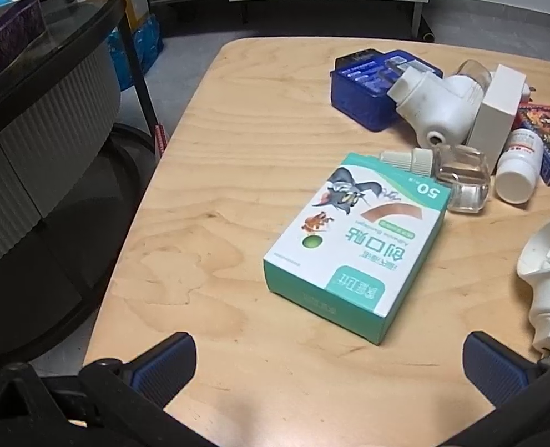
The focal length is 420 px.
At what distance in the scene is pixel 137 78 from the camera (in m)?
0.742

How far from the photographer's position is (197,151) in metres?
0.322

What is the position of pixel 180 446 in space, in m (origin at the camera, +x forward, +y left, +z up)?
(0.065, 0.018, -0.039)

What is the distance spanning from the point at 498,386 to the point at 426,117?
0.212 meters

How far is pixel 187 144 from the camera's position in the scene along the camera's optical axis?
32.9cm

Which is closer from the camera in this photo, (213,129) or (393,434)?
(393,434)

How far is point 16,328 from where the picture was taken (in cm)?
64.5

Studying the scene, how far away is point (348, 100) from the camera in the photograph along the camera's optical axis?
32.4cm

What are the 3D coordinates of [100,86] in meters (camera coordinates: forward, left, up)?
(0.581, 0.278, 0.212)

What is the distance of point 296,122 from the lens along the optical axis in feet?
1.105

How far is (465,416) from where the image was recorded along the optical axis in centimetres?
17.1

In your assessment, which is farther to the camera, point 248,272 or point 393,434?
point 248,272

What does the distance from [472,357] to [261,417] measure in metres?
0.109

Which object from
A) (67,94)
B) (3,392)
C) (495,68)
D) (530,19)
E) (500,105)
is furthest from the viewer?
(530,19)

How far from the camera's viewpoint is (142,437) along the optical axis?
67 mm

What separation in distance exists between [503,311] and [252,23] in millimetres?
1439

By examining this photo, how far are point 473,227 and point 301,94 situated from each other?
200 millimetres

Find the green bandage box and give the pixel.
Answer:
[359,246]
